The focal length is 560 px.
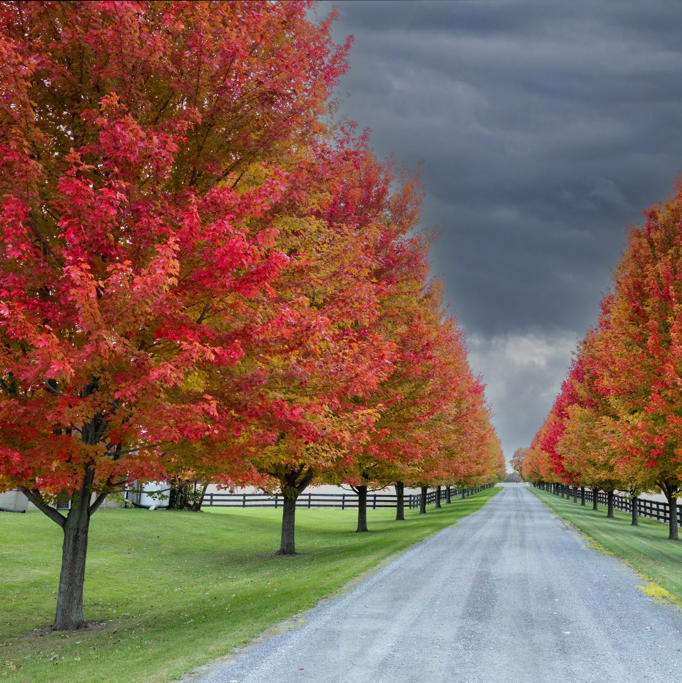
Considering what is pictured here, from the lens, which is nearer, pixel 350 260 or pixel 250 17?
pixel 250 17

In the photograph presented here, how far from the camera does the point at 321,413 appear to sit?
923cm

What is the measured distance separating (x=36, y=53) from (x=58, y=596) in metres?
8.97

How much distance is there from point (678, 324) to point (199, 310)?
47.0 feet

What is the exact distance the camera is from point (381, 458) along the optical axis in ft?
59.8

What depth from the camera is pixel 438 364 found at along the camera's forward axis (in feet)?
63.1

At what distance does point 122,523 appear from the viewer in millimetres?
26141

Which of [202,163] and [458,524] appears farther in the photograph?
[458,524]

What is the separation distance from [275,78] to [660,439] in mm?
14493

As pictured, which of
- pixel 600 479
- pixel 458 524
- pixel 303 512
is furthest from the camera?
pixel 303 512

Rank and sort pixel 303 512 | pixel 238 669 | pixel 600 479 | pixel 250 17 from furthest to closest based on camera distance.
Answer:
1. pixel 303 512
2. pixel 600 479
3. pixel 250 17
4. pixel 238 669

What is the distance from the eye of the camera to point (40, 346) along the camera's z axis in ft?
20.5

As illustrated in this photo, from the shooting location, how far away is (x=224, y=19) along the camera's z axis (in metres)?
7.96

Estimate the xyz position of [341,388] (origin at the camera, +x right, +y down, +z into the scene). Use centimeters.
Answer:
(0, 85, 1030)

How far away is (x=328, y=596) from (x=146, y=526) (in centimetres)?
1841

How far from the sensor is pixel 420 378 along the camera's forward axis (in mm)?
18422

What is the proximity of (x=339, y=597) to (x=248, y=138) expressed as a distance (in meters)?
8.35

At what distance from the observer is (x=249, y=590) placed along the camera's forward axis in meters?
12.9

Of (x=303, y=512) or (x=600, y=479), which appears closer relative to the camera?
(x=600, y=479)

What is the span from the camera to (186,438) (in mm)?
8992

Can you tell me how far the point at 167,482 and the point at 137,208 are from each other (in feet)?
15.5

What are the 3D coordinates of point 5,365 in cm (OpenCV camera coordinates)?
(-424, 31, 713)

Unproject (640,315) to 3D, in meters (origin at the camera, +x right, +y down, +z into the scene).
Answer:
(10.84, -0.95, 20.42)
